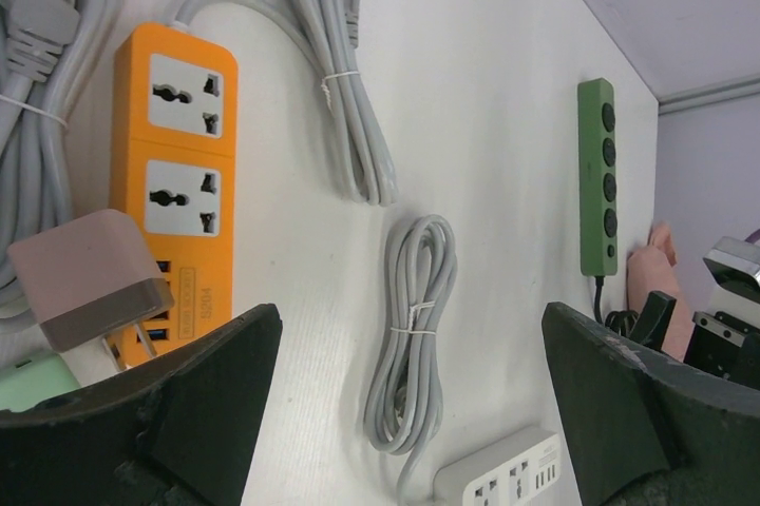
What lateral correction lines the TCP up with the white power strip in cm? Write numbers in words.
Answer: Eight centimetres to the right.
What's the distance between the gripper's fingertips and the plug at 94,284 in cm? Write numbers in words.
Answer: Twelve centimetres.
